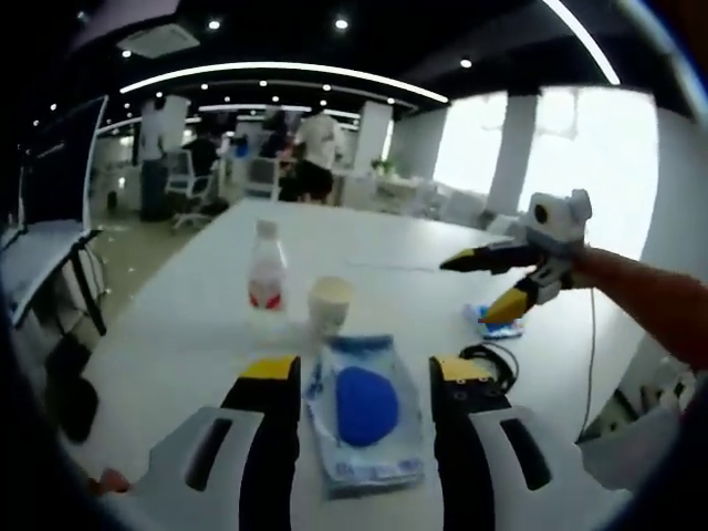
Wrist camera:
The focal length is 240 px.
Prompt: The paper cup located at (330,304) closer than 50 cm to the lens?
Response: yes

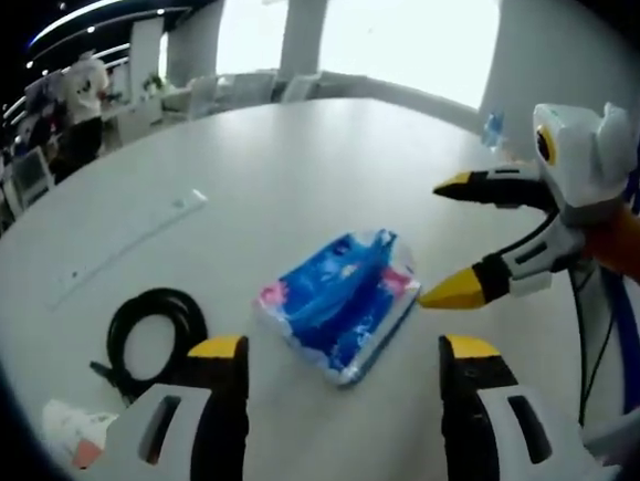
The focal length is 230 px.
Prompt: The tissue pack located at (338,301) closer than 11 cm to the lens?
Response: no

